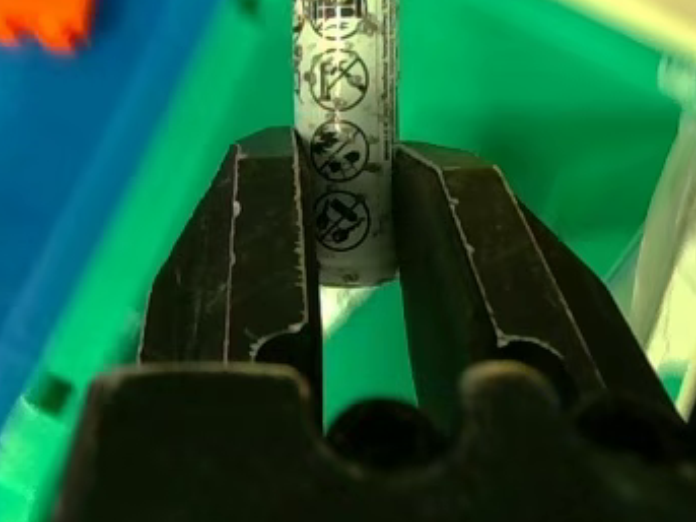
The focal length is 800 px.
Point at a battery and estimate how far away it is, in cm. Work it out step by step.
Position in the image: (343, 86)
Edge pixels: (293, 101), (396, 101)
Size in the image = 396 - 293 = 103 px
Real size ≈ 1.3 cm
Depth = focal length · real size / size in the image = 800 · 1.3 / 103 = 10.1 cm
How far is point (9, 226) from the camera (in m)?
0.21
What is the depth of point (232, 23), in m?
0.16
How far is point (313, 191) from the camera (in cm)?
10.3
